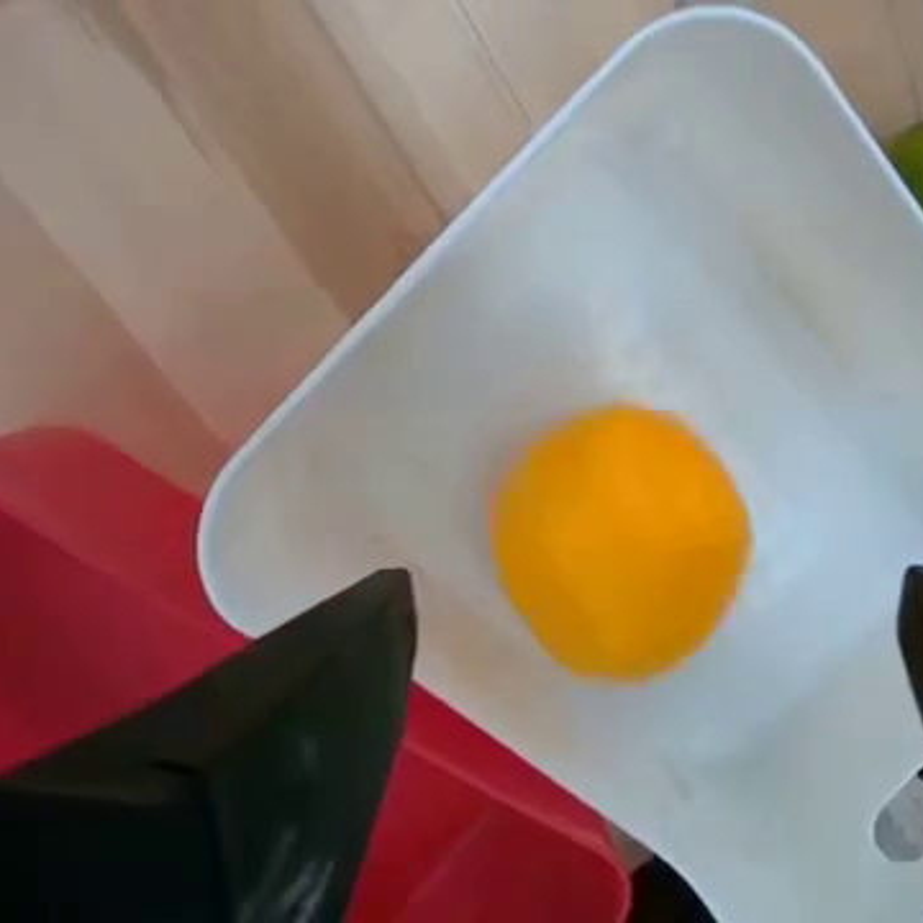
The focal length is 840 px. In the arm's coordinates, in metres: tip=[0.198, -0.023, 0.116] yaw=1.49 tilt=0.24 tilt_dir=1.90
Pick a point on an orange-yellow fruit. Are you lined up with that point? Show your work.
Orange-yellow fruit: pixel (619, 516)
Where the gripper would land: (523, 418)
Error right in the picture ≈ 0.017 m
Error up in the picture ≈ -0.018 m
Picture right, in the arm's axes = (cos(yaw), sin(yaw)) = (cos(1.49), sin(1.49)) = (0.081, 0.997)
Picture up, in the arm's axes = (-sin(yaw), cos(yaw)) = (-0.997, 0.081)
Move = error right × picture right + error up × picture up = 0.017 × (0.081, 0.997) + (-0.018) × (-0.997, 0.081) = (0.019, 0.015) m
New position = tip + move = (0.198, -0.023) + (0.019, 0.015) = (0.217, -0.008) m
Distance to move = √(0.019² + 0.015²) = 0.024 m
Lined up (within 0.02 m)? 0.024 ≥ 0.02, so no
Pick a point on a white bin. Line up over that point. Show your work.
White bin: pixel (693, 267)
Where the gripper would land: (523, 418)
Error right in the picture ≈ 0.046 m
Error up in the picture ≈ 0.040 m
Picture right, in the arm's axes = (cos(yaw), sin(yaw)) = (cos(1.49), sin(1.49)) = (0.081, 0.997)
Picture up, in the arm's axes = (-sin(yaw), cos(yaw)) = (-0.997, 0.081)
Move = error right × picture right + error up × picture up = 0.046 × (0.081, 0.997) + 0.040 × (-0.997, 0.081) = (-0.036, 0.049) m
New position = tip + move = (0.198, -0.023) + (-0.036, 0.049) = (0.162, 0.026) m
Distance to move = √((-0.036)² + 0.049²) = 0.061 m
Already lined up (within 0.02 m)? 0.061 ≥ 0.02, so no
